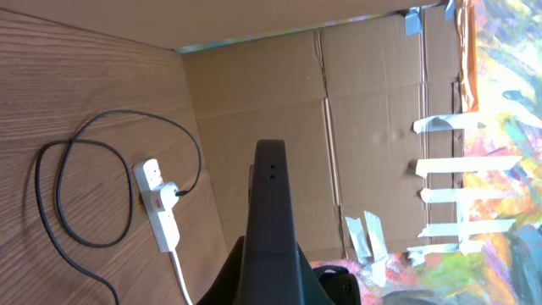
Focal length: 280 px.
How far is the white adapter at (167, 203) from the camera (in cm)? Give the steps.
True size ≈ 6.5 cm
Edges: (147, 210), (178, 200)
Size in pixels = √((178 − 147)² + (210 − 200)²) = 33 px
Distance = focal length × true size ÷ size in pixels = 280 × 6.5 ÷ 33 = 55.2 cm
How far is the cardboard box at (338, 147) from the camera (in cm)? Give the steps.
True size ≈ 63.1 cm
Edges: (317, 30), (351, 216)
Size in pixels = √((351 − 317)² + (216 − 30)²) = 189 px
Distance = focal length × true size ÷ size in pixels = 280 × 63.1 ÷ 189 = 93.5 cm
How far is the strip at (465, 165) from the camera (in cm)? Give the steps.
True size ≈ 33.4 cm
Edges: (415, 169), (518, 161)
Size in pixels = √((518 − 415)² + (169 − 161)²) = 103 px
Distance = focal length × true size ÷ size in pixels = 280 × 33.4 ÷ 103 = 90.8 cm
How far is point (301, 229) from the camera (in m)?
1.007
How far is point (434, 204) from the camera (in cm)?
95.3
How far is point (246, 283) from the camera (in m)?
0.062
